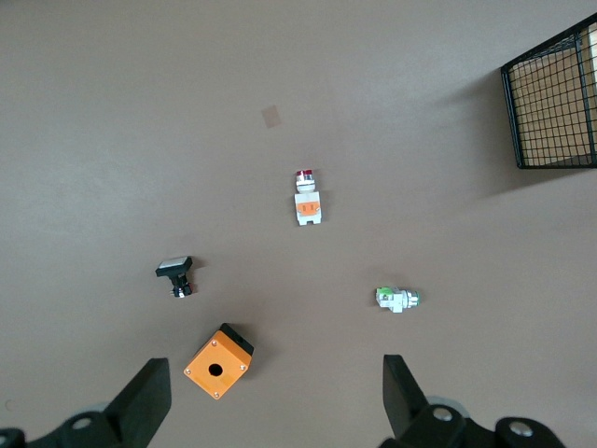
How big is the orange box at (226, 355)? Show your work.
True size ≈ 9.7 cm
Opposite edges: (200, 386), (242, 338)
Size in pixels = sqrt((242 - 200)^2 + (386 - 338)^2) = 64 px
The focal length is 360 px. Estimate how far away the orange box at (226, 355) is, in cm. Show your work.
Distance = focal length * true size / size in pixels = 360 * 9.7 / 64 = 54.6 cm
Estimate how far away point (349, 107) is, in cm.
54.8
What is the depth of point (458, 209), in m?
0.57
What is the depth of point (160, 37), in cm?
53.7
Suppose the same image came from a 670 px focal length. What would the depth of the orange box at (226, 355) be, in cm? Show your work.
Distance = focal length * true size / size in pixels = 670 * 9.7 / 64 = 101.5 cm
